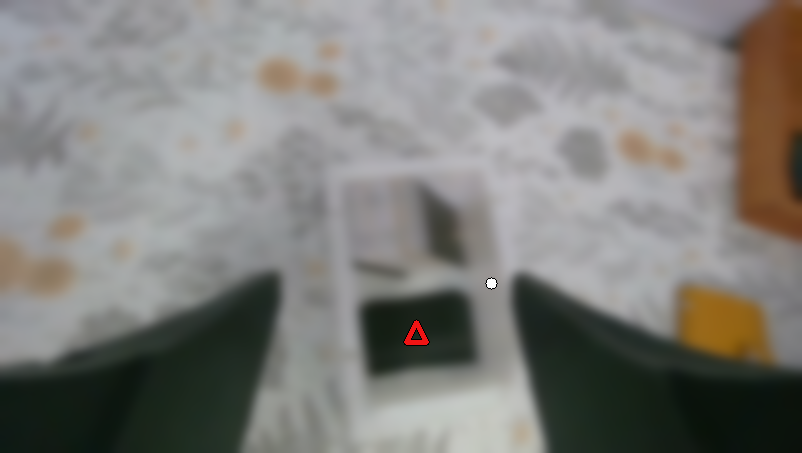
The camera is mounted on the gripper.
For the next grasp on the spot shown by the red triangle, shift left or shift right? right
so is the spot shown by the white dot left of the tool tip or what no
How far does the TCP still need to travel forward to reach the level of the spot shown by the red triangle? ~6.2 centimetres
